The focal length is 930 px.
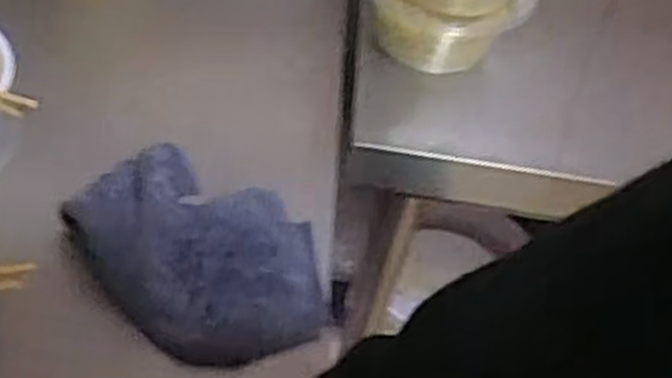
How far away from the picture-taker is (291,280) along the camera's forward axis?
0.748 m

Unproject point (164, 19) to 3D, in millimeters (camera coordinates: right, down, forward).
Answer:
(-208, -203, 1118)

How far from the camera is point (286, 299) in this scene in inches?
28.84

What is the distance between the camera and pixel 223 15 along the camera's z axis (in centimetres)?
116.5

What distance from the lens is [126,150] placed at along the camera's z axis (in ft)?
3.864

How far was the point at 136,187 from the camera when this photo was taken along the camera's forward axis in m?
0.735

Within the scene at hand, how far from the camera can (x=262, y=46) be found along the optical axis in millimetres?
1224

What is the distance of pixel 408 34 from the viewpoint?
3.103ft

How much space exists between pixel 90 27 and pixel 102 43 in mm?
25

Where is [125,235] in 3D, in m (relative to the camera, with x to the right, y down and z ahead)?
(-0.164, 0.036, 0.709)

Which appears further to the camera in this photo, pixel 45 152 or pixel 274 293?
pixel 45 152

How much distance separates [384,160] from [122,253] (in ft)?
0.978

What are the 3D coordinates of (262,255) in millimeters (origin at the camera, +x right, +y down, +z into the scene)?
(-61, 53, 755)

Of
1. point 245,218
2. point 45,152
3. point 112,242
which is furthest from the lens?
point 45,152

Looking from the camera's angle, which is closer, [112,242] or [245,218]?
[112,242]

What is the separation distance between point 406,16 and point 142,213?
357 millimetres

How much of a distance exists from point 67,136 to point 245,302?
0.512 m

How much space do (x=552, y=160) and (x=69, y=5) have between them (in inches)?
27.26

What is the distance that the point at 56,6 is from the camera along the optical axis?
105.1 centimetres

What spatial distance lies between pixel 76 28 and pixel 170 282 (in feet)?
1.589

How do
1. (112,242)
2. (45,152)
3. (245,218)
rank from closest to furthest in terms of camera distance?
1. (112,242)
2. (245,218)
3. (45,152)

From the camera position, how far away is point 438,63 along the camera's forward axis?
3.146 ft
